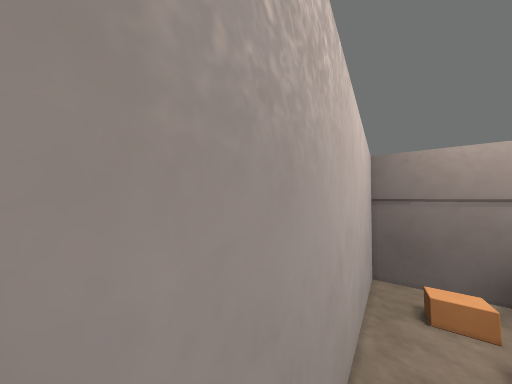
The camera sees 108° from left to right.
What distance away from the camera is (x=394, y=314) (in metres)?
1.617

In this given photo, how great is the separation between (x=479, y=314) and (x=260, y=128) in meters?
2.114

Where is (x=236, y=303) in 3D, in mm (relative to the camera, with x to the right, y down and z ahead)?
(-28, 158, 264)

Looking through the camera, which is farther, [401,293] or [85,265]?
[401,293]

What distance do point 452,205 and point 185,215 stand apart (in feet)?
10.025

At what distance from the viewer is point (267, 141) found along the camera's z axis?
342 millimetres

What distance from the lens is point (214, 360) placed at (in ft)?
0.752

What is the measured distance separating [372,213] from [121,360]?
2.995 metres

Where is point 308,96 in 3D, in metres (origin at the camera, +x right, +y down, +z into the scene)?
(0.149, -0.272, 0.532)

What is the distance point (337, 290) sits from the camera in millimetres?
788

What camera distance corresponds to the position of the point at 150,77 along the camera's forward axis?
0.173m

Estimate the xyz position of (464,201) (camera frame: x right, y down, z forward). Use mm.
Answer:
(2341, 107, 2098)

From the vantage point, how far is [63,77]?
12.6 centimetres

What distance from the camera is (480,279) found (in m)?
1.975

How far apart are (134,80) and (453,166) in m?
3.162

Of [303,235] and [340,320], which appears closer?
[303,235]

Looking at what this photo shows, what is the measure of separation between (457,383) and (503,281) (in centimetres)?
173.8

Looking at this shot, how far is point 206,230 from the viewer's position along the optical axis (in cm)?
22.3

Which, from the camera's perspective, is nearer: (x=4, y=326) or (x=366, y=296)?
(x=4, y=326)

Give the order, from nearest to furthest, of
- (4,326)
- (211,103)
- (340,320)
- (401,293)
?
(4,326) → (211,103) → (340,320) → (401,293)

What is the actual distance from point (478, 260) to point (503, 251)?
8.43 inches

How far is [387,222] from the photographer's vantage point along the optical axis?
97.85 inches

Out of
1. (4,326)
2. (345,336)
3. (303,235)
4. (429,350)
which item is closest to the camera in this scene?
(4,326)
